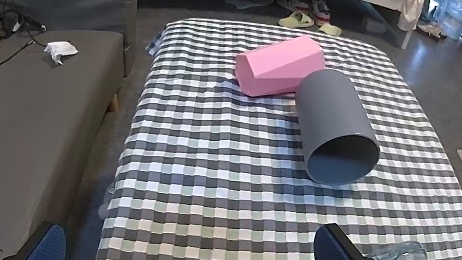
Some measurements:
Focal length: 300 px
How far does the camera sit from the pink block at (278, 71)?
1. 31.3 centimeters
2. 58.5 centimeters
1
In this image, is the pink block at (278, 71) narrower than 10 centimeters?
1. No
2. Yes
2
